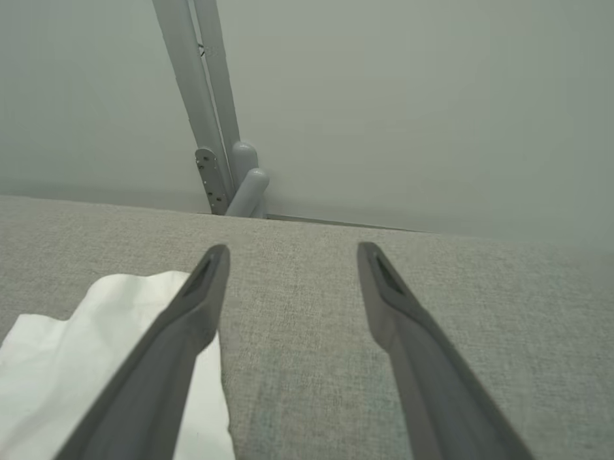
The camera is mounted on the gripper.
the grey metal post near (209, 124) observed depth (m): 0.476
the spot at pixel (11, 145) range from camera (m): 0.513
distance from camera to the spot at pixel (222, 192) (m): 0.554
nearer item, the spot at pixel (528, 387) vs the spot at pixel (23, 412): spot at pixel (23, 412)
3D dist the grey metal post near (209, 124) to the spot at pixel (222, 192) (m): 0.123
